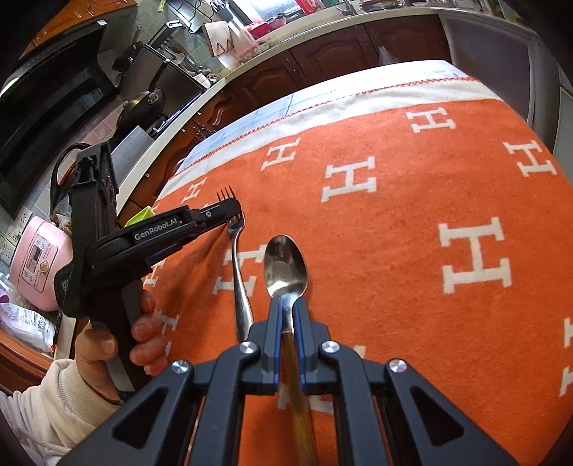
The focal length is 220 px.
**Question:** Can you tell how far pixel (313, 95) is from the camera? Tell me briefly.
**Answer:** Pixel (313, 95) has a depth from the camera of 32.0 cm.

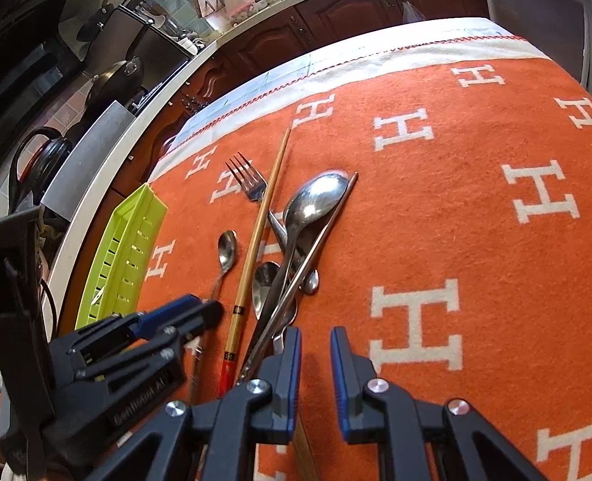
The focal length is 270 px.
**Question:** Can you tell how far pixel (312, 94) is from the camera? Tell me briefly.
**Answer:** Pixel (312, 94) has a depth from the camera of 28.2 cm.

